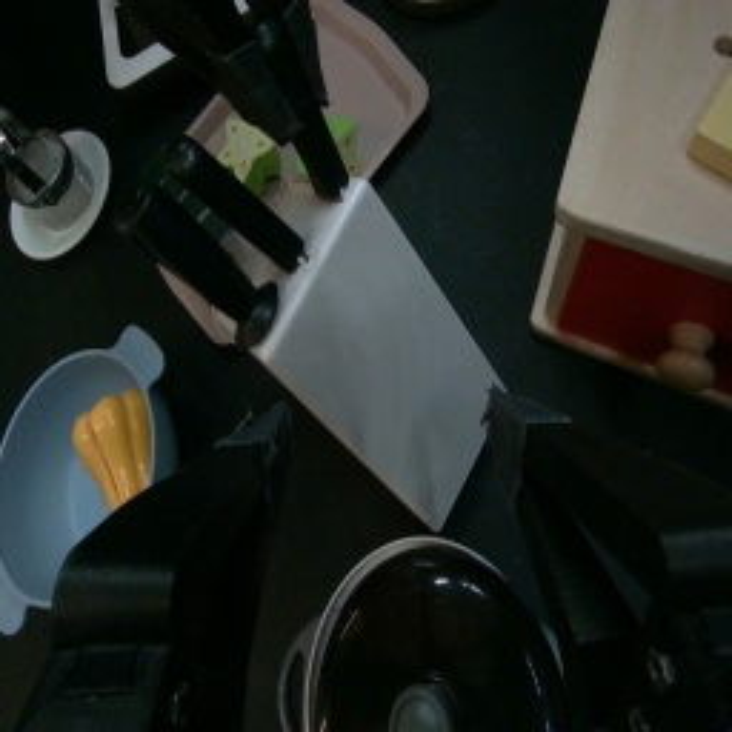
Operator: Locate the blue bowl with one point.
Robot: column 44, row 481
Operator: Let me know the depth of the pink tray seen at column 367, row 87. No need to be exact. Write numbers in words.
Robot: fourteen inches
